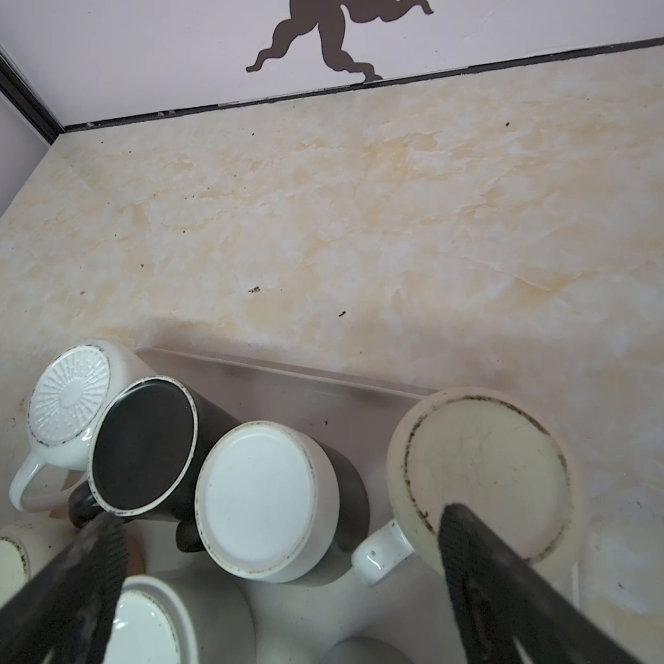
From the camera's view, the hand is located, with respect to the black mug at [157, 432], on the right.
Answer: to be horizontally centred in the photo, the white mug at [94, 369] moves right.
In this shot, the vertical image direction of the white mug at [94, 369] with respect to the handle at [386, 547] is up.
Decreasing the gripper's distance from the handle requires a lateral move to the right.
The handle is the target; the vertical direction the black mug at [157, 432] needs to travel in the image is down.
